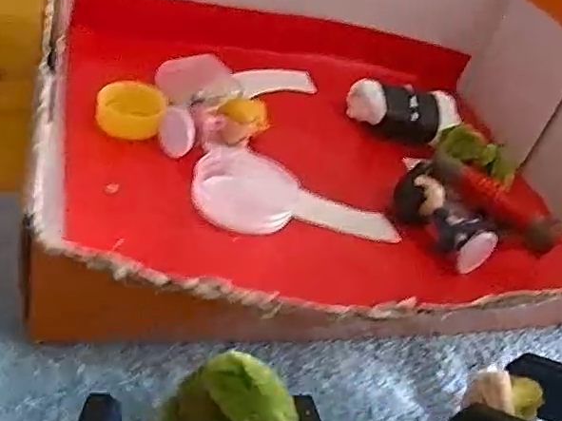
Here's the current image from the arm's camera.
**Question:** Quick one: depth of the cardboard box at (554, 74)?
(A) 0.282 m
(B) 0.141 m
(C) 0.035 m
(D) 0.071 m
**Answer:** A

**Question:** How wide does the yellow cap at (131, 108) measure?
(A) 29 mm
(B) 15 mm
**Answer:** A

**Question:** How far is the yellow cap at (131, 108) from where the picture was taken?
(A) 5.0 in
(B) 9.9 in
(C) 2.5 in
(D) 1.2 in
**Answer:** B

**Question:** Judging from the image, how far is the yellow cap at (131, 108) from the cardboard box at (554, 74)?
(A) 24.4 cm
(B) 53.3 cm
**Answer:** A

